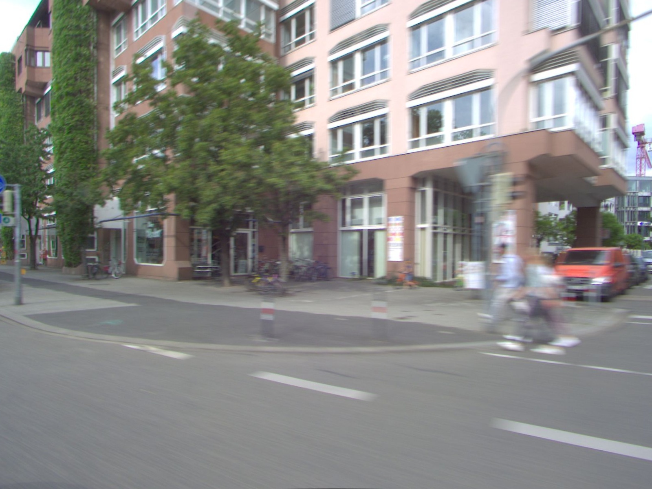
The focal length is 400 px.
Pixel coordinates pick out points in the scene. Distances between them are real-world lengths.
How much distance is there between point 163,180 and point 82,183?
8.68 meters

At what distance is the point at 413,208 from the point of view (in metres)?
18.6

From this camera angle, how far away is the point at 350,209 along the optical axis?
22.1m

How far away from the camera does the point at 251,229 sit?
23.3m

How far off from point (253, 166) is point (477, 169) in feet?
23.0

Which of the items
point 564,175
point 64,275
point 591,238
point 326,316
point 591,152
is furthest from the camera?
point 591,238

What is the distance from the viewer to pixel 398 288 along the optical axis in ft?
55.0

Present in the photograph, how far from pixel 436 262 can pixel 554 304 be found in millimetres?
13270

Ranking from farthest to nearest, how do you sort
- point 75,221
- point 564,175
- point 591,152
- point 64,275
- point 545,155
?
1. point 64,275
2. point 75,221
3. point 564,175
4. point 591,152
5. point 545,155

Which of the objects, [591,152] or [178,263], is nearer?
[591,152]

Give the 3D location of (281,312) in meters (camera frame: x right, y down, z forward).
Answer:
(-1.16, 1.70, 10.45)

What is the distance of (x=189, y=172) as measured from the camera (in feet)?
51.0

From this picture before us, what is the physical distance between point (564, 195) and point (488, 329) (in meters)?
19.5

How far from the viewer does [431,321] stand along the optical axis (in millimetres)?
8941

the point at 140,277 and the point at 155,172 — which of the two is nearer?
the point at 155,172

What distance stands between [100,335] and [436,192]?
18109 mm

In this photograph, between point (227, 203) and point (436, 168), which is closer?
point (227, 203)

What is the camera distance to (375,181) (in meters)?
20.7

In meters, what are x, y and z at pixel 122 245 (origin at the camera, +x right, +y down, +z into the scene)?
(-12.91, 0.07, 25.58)

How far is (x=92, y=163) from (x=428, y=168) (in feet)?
65.1

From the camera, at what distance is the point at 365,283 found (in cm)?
1906

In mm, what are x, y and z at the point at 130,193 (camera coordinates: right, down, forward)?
(-6941, -1740, 14388)

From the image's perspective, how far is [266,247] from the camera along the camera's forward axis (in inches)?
949
